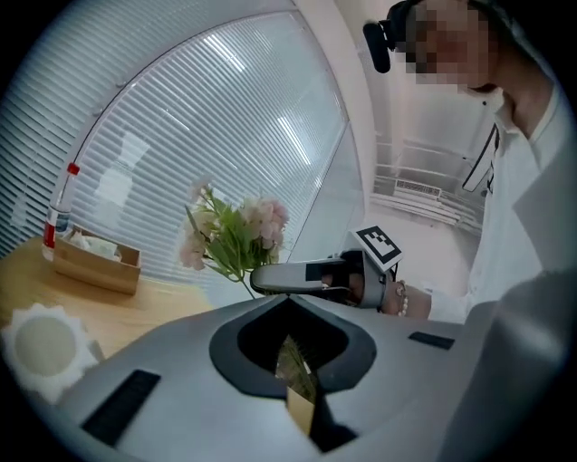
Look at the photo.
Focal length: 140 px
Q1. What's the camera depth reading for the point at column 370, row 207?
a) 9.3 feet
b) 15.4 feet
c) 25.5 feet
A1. a

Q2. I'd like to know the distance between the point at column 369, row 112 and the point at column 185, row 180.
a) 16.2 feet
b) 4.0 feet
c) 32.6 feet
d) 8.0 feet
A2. d

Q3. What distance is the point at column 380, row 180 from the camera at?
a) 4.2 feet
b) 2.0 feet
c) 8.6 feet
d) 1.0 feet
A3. c

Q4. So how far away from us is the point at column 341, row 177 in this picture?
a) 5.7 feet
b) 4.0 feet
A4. b

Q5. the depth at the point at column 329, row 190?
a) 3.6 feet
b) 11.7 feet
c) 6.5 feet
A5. a

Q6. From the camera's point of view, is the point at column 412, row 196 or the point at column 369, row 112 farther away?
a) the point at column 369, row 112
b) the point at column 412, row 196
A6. b

